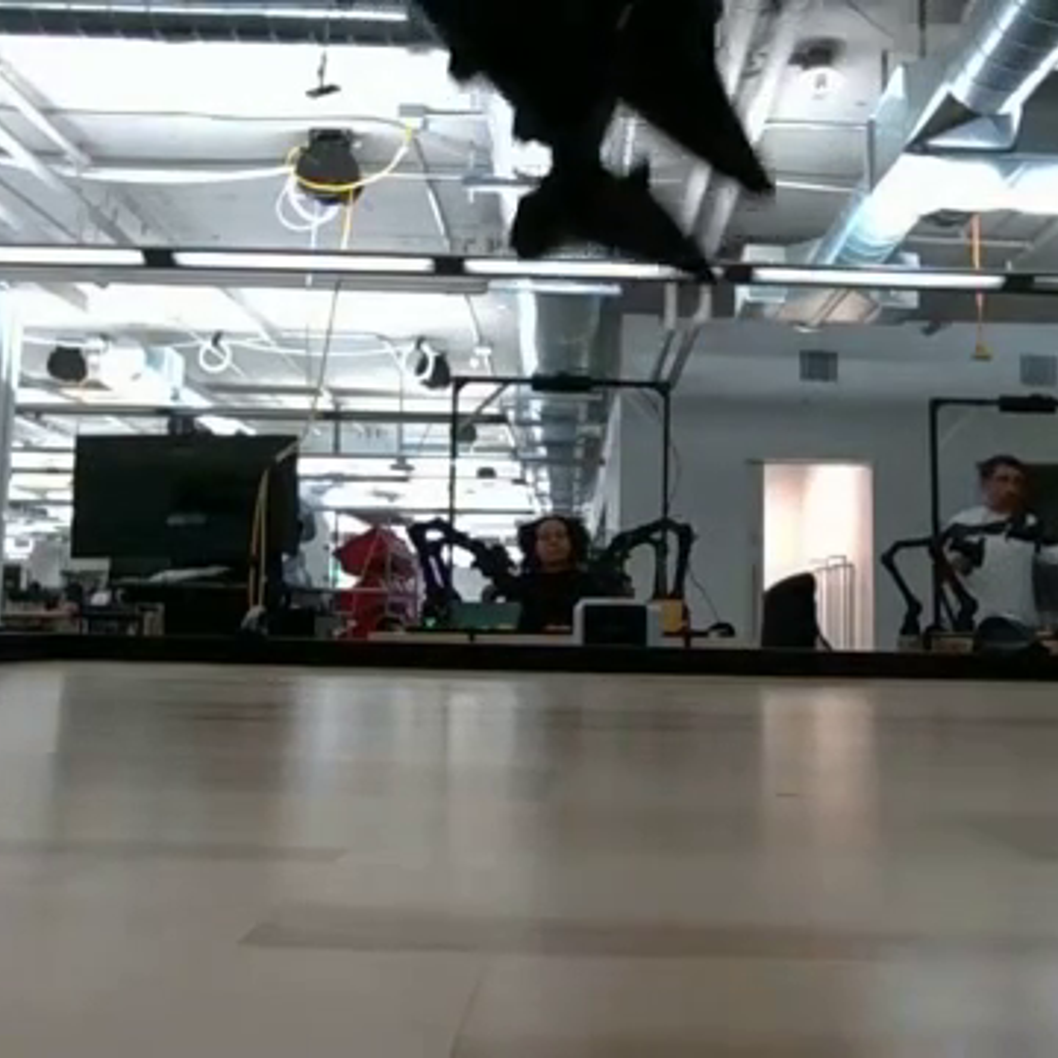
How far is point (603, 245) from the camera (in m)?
0.434
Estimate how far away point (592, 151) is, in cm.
43.1
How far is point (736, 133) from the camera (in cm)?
37.1
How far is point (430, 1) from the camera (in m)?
0.404
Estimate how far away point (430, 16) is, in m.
0.411
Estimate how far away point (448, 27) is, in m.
0.407
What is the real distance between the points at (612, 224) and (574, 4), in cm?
10.1
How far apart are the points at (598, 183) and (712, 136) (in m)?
0.087
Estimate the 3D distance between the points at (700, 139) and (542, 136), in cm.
8.8
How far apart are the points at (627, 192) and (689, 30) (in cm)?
8.2
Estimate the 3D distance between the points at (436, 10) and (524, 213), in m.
0.090
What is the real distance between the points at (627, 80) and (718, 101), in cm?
3.9
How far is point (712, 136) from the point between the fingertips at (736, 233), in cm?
4.6
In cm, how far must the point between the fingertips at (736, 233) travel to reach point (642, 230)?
4.7
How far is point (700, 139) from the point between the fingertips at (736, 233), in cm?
4.9
